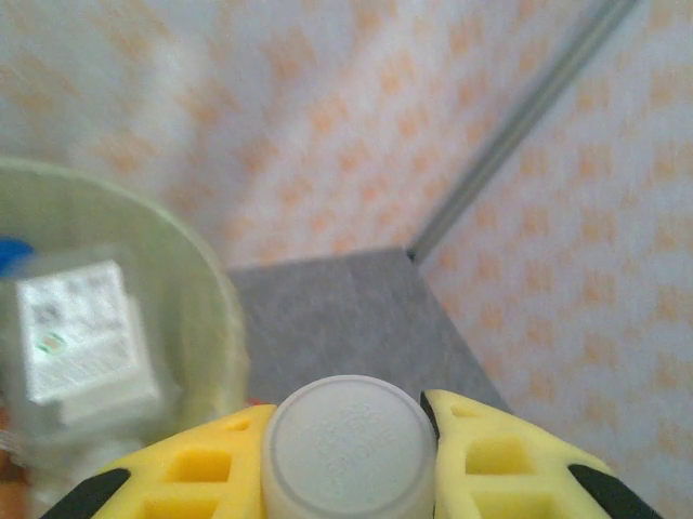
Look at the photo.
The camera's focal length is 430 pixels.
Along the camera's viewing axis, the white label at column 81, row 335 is 27.2 cm out.
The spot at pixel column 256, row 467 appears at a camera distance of 6.5 cm.
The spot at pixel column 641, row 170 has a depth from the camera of 56.2 cm.
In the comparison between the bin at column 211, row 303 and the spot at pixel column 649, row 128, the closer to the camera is the bin at column 211, row 303.
